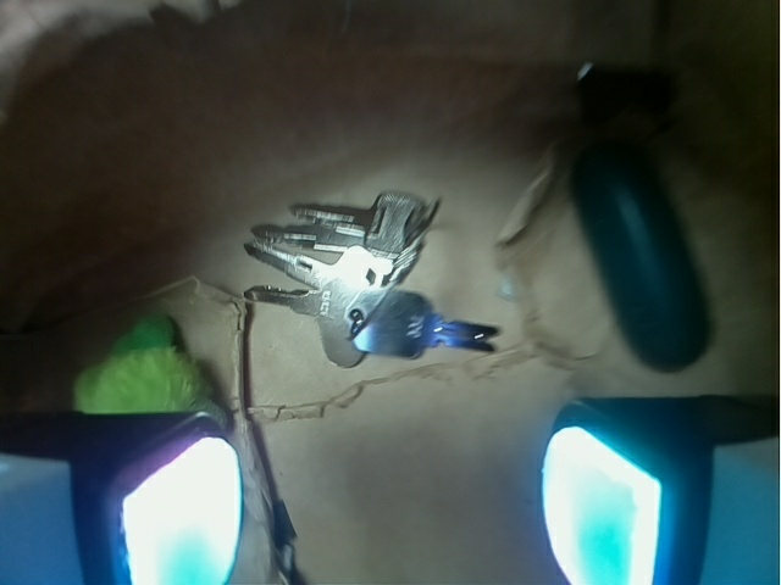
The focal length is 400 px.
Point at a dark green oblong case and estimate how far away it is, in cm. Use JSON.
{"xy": [641, 256], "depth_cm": 11.5}
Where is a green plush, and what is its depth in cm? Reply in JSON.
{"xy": [139, 367], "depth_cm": 12.3}
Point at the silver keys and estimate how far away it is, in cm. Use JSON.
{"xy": [355, 273], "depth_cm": 14.8}
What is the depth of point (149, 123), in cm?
11.8
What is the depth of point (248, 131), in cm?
13.5
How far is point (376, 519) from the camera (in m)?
0.134
